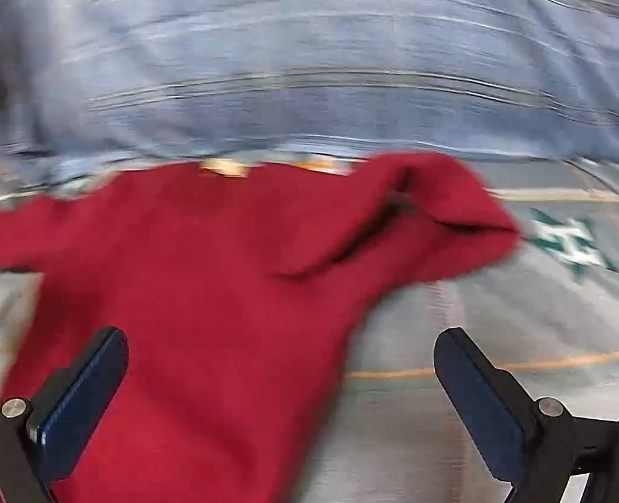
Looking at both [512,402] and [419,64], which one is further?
[419,64]

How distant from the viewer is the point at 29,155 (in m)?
0.488

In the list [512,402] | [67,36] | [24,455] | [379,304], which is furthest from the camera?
[67,36]

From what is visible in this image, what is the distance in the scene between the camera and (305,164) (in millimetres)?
487

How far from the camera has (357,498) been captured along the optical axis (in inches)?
8.29

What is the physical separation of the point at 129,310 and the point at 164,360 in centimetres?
6.4

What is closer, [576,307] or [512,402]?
[512,402]

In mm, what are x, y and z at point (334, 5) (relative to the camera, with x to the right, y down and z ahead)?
(36, -278, 354)

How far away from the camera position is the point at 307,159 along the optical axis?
49.0 cm

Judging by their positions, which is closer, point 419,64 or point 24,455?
point 24,455

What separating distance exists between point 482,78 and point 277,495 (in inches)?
17.44

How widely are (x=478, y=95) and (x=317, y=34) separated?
0.203 m

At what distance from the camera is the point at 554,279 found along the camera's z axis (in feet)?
0.947

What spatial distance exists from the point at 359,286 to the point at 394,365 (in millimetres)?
70

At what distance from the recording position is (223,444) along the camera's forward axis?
0.229 m

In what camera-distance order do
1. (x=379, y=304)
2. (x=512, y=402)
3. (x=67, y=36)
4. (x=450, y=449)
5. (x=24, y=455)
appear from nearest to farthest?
(x=24, y=455) → (x=512, y=402) → (x=450, y=449) → (x=379, y=304) → (x=67, y=36)

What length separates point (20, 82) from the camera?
1.432ft

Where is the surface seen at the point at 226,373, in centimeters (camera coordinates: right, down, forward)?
(-6.1, 9.3, 26.5)

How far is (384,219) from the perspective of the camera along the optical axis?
332 mm

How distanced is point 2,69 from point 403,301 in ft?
2.312

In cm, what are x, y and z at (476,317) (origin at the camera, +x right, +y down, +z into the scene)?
(14.1, 5.7, 28.5)

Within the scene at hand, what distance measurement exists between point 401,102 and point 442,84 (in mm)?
56

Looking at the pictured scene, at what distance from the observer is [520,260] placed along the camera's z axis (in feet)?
1.033
